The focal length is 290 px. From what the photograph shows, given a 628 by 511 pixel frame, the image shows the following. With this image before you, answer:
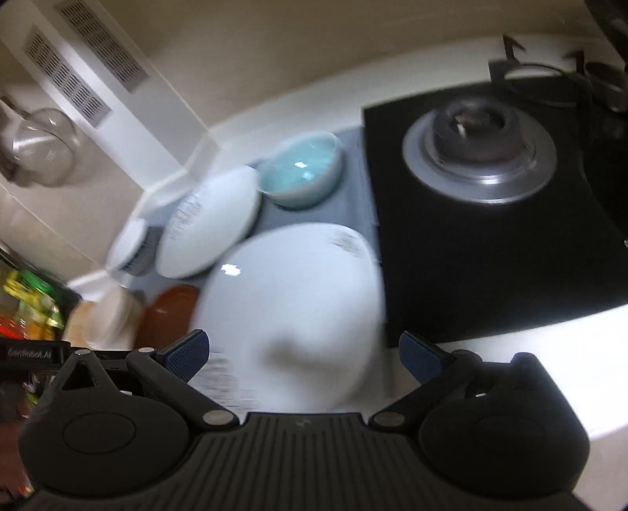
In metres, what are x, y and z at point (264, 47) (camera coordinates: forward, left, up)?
(0.440, 0.073, 0.406)

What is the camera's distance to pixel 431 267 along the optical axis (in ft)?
0.834

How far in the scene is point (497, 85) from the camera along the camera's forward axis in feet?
1.040

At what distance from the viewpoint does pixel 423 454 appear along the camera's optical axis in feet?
0.142

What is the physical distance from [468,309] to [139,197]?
2.211ft

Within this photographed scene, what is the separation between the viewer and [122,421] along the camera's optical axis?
4.7 centimetres

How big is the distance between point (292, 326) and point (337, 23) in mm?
495

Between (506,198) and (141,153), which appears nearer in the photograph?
(506,198)

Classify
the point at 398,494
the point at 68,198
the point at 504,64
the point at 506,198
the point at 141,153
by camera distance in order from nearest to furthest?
the point at 398,494 < the point at 506,198 < the point at 504,64 < the point at 68,198 < the point at 141,153

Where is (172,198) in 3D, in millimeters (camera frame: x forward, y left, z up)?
(593, 290, 143)

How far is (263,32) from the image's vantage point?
41.1 centimetres

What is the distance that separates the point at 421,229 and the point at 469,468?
266mm

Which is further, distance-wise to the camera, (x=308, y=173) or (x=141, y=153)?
(x=141, y=153)

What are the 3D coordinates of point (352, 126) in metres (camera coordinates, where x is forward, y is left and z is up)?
(0.428, -0.077, 0.217)

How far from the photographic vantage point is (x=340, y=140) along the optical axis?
16.24 inches

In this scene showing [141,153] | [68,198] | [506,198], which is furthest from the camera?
[141,153]

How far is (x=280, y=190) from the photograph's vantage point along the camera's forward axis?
1.308 feet

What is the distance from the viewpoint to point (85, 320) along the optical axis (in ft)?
1.822

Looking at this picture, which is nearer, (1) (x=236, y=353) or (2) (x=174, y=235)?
(1) (x=236, y=353)

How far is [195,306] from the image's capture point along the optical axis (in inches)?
14.81

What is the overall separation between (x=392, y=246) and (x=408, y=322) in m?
0.082

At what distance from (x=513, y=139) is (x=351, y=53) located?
1.132 feet

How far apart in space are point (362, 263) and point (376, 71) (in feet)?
1.290
